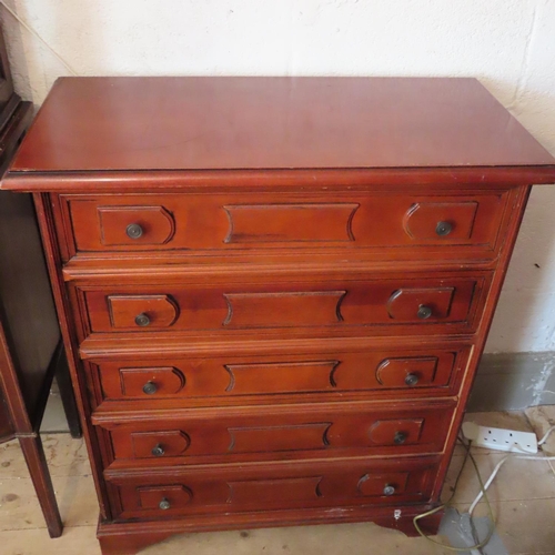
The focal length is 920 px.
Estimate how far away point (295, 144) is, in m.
1.388
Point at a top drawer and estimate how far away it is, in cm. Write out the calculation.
Pixel: (288, 223)
Edge pixels: (64, 223), (501, 223)
Apparent size = 501 - 64 = 437 px
True size ≈ 66.2 cm
Depth = focal length · true size / apparent size = 920 · 66.2 / 437 = 139.4 cm
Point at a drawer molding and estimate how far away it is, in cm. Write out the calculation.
Pixel: (290, 222)
Edge pixels: (230, 224), (352, 221)
Apparent size = √((352 - 230)² + (224 - 221)²) = 122 px
True size ≈ 18.5 cm
Depth = focal length · true size / apparent size = 920 · 18.5 / 122 = 139.5 cm
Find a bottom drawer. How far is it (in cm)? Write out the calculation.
Pixel: (269, 487)
Edge pixels: (112, 494), (435, 474)
Apparent size = √((435 - 112)² + (494 - 474)²) = 324 px
True size ≈ 60.6 cm
Depth = focal length · true size / apparent size = 920 · 60.6 / 324 = 172.1 cm
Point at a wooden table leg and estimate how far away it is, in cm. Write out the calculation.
Pixel: (42, 482)
Edge pixels: (29, 435), (58, 536)
Apparent size = √((58 - 29)² + (536 - 435)²) = 105 px
True size ≈ 19.4 cm
Depth = focal length · true size / apparent size = 920 · 19.4 / 105 = 170.0 cm
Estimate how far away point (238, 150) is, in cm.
136.9
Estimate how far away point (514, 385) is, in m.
2.106
